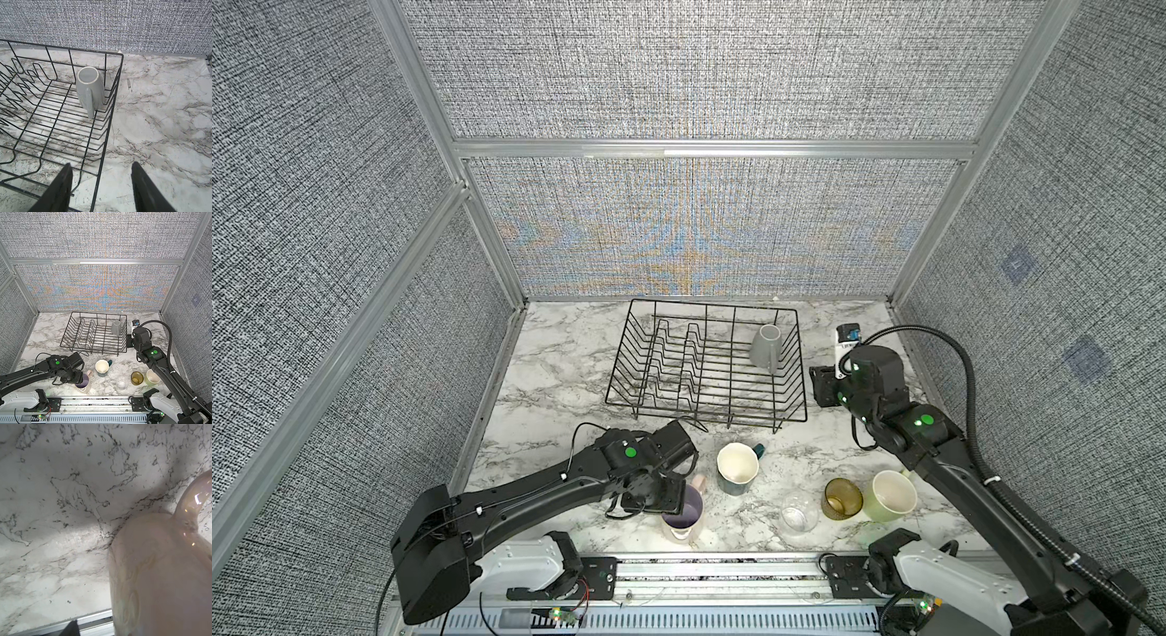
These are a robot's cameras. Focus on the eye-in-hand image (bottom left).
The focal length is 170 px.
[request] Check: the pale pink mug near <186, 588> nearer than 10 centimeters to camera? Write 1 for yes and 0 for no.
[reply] 1
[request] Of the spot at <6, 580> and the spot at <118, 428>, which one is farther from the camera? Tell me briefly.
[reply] The spot at <6, 580> is further away.
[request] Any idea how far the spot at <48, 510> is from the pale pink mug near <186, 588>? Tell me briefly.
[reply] Around 12.0 centimeters.
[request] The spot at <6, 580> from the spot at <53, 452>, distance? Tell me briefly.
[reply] It's about 11.5 centimeters.
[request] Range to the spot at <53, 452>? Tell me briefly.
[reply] Looks like 13.4 centimeters.
